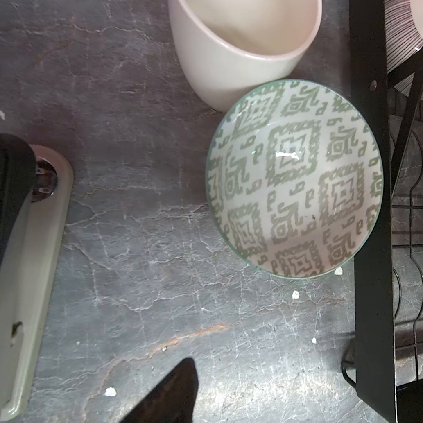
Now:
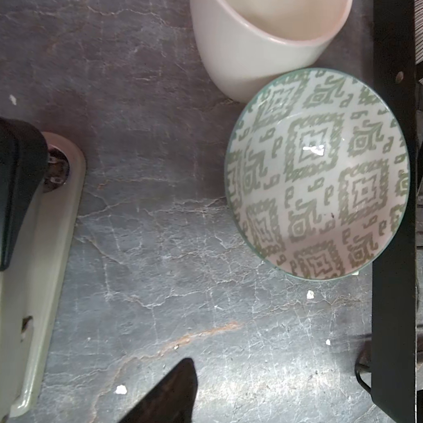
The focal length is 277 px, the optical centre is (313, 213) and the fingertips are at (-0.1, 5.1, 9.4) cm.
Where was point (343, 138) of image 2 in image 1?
[321, 144]
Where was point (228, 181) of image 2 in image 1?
[209, 187]
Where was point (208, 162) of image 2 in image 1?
[193, 170]
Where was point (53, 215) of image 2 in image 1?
[41, 224]
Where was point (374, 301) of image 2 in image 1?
[356, 299]
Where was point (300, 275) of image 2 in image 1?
[281, 274]
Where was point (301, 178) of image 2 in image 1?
[282, 182]
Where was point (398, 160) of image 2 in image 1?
[372, 163]
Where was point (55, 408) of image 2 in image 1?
[45, 412]
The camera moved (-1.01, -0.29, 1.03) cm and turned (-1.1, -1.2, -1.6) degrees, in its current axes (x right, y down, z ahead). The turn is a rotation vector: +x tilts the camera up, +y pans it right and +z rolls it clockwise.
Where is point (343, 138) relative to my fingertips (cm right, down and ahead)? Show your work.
Same point in image 1: (321, 144)
Lens distortion: small
Without the rotation = (321, 144) rotated by (1.1, 1.2, 1.6) degrees = (329, 139)
Parallax in x = 329 − 343 = -14 px
Pixels from centre = 329 − 313 = 16 px
Depth = (focal length × move right − pixels from centre × move ahead) ÷ parallax = (277 × (-1.01) − 16 × 1.03) ÷ (-14) = (-279.77 − 16.48) ÷ (-14) = -296.25 ÷ (-14) = 21.2 cm
Right of the camera ≈ 2.3 cm
Down from the camera ≈ -5.3 cm
From the fingertips = (right, down, depth) − fingertips = (2.3, -5.3, 21.2) − (-0.1, 5.1, 9.4) = (2.4, -10.4, 11.8) cm
Between the fingers? no
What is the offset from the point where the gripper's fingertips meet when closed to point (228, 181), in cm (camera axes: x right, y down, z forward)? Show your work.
Same point in image 1: (209, 187)
Lens distortion: small
Without the rotation = (209, 187) rotated by (1.1, 1.2, 1.6) degrees = (216, 179)
Parallax in x = 216 − 228 = -12 px
Pixels from centre = 216 − 313 = -97 px
Depth = (focal length × move right − pixels from centre × move ahead) ÷ parallax = (277 × (-1.01) − (-97) × 1.03) ÷ (-12) = (-279.77 − (-99.91)) ÷ (-12) = -179.86 ÷ (-12) = 15.0 cm
Right of the camera = (x − centre x) × depth ÷ focal length = (228 − 313) × 15.0 ÷ 277 = -4.6 cm
Down from the camera = (y − centre y) × depth ÷ focal length = (181 − 213) × 15.0 ÷ 277 = -1.7 cm
From the fingertips = (right, down, depth) − fingertips = (-4.6, -1.7, 15.0) − (-0.1, 5.1, 9.4) = (-4.5, -6.8, 5.6) cm
Between the fingers? no
